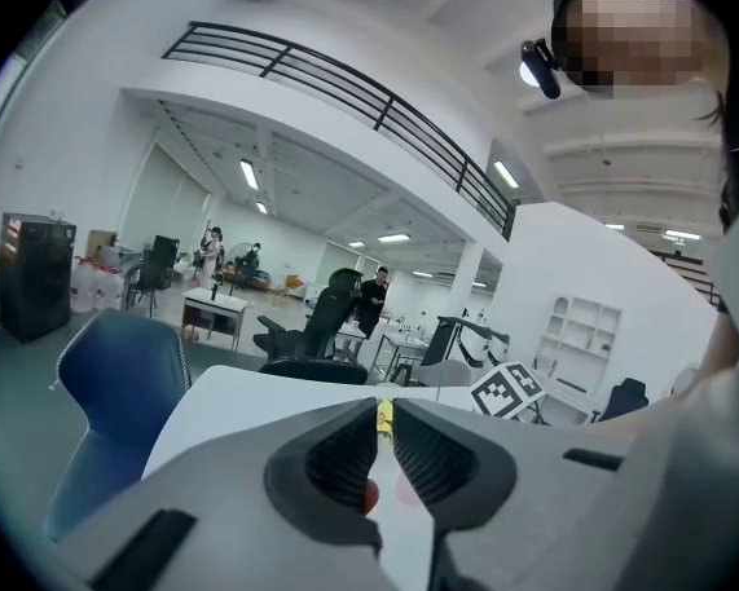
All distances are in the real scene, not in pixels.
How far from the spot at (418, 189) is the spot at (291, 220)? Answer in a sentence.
In the real scene, the spot at (291, 220) and the spot at (418, 189) are separated by 4.03 m, point to point.

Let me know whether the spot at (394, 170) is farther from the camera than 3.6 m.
No

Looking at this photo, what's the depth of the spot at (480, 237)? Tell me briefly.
The spot at (480, 237) sits 2.79 m from the camera.

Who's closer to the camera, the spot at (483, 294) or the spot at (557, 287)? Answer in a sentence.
The spot at (483, 294) and the spot at (557, 287) differ in depth, and the closer of them is the spot at (557, 287).

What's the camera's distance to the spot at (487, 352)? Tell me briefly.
The spot at (487, 352) sits 2.16 m from the camera.

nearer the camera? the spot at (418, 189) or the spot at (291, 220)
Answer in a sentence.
Comparing the spot at (418, 189) with the spot at (291, 220), the nearer to the camera is the spot at (418, 189).

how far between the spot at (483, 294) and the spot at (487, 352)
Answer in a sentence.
The vector from the spot at (483, 294) to the spot at (487, 352) has a length of 3.49 m.

